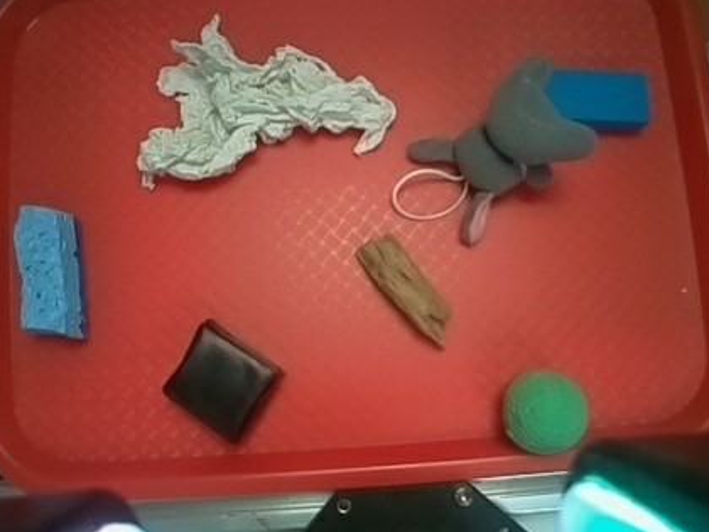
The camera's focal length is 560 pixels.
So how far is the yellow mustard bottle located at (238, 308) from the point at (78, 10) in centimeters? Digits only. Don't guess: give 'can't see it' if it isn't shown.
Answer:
can't see it
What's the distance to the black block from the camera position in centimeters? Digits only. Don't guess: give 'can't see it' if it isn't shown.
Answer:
26
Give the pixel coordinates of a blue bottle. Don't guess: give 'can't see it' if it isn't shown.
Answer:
can't see it
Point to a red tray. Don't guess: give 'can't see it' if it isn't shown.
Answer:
(341, 453)
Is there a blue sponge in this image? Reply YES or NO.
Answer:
YES
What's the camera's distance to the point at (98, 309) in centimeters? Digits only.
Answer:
29
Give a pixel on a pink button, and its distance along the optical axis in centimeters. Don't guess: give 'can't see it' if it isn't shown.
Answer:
can't see it
